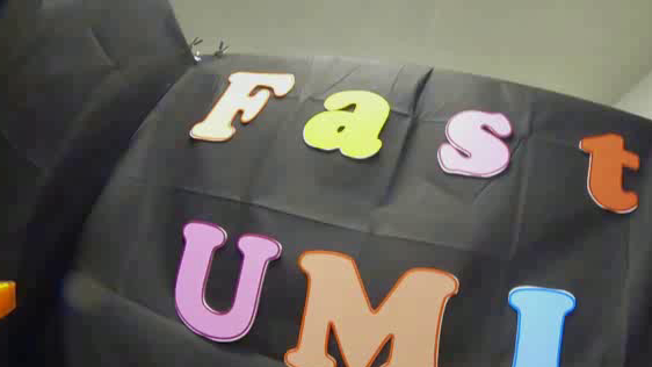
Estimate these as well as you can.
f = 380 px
- pixel (429, 91) depth value: 1.120 m
- shallower of pixel (178, 98) and pixel (241, 366): Pixel (241, 366)
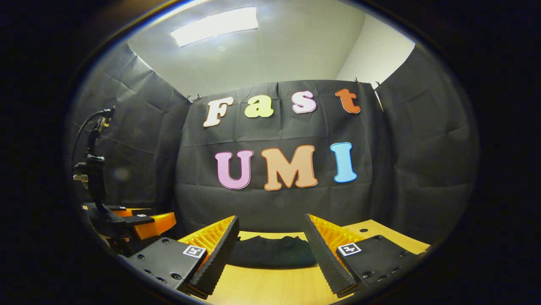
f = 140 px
- pixel (281, 98) depth value: 1.007 m
- shallower of pixel (170, 155) and pixel (295, 218): Pixel (295, 218)
